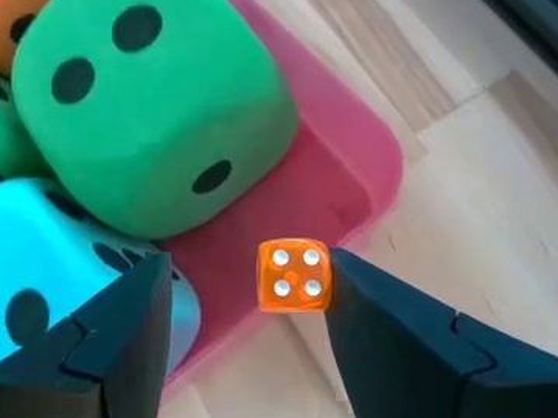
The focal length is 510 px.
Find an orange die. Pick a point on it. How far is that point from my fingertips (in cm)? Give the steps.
Where the fingertips would meet: at (256, 278), depth ≈ 10.9 cm
Orange die: at (292, 264), depth ≈ 10.4 cm
Ahead = object depth - fingertip depth = 10.4 - 10.9 = -0.5 cm
Right of the fingertips ≈ 0.7 cm
Down from the fingertips ≈ -0.4 cm
Straight-line distance = sqrt(ahead^2 + right^2 + down^2) = sqrt((-0.5)^2 + 0.7^2 + (-0.4)^2) = 0.9 cm
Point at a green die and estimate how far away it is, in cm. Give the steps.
Position in the image: (154, 101)
Edge pixels: (55, 168), (242, 19)
Size in pixels = sqrt((242 - 55)^2 + (168 - 19)^2) = 239 px
Real size ≈ 7.6 cm
Distance = focal length * real size / size in pixels = 510 * 7.6 / 239 = 16.2 cm
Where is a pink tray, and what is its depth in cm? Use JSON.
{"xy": [324, 196], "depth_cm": 21.2}
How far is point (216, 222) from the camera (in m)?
0.23
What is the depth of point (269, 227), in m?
0.22
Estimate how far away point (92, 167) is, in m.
0.16
